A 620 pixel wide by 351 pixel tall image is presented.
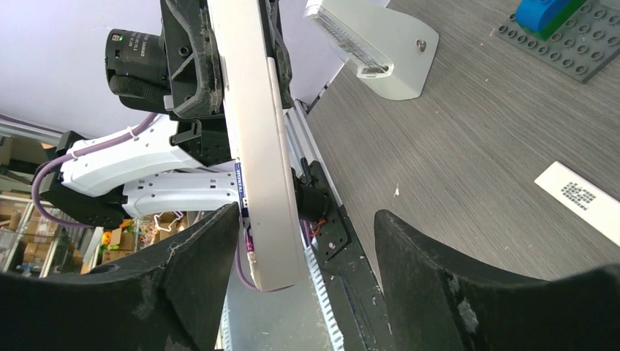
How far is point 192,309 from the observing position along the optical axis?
0.09 m

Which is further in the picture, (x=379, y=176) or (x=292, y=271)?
(x=379, y=176)

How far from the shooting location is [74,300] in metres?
0.05

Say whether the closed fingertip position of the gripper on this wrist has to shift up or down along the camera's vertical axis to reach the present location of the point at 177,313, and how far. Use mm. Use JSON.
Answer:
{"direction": "down", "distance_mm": 18}

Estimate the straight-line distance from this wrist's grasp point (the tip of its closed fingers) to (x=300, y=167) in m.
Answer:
0.54

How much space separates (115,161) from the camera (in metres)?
0.37

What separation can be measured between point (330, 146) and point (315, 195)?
0.12 m

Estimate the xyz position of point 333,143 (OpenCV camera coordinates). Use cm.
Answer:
(4.3, -6.5, 62.3)

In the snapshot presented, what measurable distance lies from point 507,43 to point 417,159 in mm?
180

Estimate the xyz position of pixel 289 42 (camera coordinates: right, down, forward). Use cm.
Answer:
(-4.8, -28.7, 67.1)

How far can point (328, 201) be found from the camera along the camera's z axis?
1.881 feet

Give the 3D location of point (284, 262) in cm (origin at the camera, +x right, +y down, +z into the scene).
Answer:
(-1.2, 3.6, 13.3)

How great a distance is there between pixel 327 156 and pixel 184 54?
0.45m

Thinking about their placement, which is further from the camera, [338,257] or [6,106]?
[6,106]

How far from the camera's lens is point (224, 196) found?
479 mm

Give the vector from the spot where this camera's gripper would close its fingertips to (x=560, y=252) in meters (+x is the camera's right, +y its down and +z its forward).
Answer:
(0.241, 0.056, 0.150)

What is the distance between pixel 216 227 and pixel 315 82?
0.68 m

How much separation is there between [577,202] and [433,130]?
19.1 cm

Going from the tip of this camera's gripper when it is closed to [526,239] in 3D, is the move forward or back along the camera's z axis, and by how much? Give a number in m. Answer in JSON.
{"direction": "forward", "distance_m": 0.175}

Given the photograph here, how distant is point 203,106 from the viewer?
6.61 inches

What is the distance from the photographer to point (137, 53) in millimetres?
268

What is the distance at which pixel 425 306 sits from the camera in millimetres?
82

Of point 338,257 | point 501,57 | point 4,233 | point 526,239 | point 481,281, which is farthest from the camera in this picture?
point 4,233

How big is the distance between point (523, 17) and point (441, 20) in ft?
0.53

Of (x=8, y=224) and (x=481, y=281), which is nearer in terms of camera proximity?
(x=481, y=281)

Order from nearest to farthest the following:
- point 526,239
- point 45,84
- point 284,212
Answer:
point 284,212
point 526,239
point 45,84

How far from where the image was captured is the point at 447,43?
0.46m
